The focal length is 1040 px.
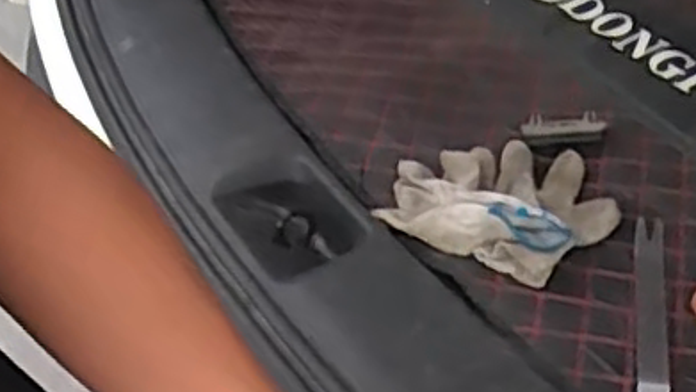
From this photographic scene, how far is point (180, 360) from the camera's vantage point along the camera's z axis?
45.6 centimetres

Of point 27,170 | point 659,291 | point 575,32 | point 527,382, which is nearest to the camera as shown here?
point 27,170

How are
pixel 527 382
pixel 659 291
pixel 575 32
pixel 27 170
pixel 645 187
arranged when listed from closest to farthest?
pixel 27 170, pixel 527 382, pixel 659 291, pixel 645 187, pixel 575 32

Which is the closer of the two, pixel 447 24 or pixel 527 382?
pixel 527 382

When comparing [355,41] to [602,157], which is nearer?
[602,157]

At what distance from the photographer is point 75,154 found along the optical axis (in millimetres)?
432

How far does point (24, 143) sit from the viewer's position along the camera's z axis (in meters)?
0.415

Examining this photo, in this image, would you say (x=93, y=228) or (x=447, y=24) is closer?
(x=93, y=228)

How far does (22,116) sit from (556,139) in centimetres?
61.6

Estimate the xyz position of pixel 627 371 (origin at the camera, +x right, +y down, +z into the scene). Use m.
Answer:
(0.205, 0.129, 0.759)

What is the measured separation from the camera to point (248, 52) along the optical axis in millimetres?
1109

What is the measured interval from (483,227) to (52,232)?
1.518ft

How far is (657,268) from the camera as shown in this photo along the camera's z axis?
0.832 m

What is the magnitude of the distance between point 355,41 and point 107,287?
72.5 cm

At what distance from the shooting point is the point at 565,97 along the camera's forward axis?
100.4 cm

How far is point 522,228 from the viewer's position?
820 mm

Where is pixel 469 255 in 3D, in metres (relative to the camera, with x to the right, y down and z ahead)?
(0.098, 0.048, 0.842)

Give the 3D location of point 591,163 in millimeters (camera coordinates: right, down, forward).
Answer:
(217, -29, 928)

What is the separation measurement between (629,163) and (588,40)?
0.626ft

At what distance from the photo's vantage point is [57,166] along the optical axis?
42.1cm

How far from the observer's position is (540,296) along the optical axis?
816 mm

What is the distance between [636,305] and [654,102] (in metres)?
0.260

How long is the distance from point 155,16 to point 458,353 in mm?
548
